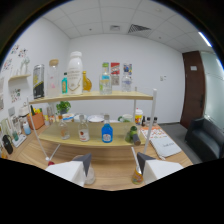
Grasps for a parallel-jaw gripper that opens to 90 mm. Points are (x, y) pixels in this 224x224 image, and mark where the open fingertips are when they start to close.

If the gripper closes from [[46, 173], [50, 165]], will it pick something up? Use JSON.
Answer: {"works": false, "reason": "finger_hits_object"}

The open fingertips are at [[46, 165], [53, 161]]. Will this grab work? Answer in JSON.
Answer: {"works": true}

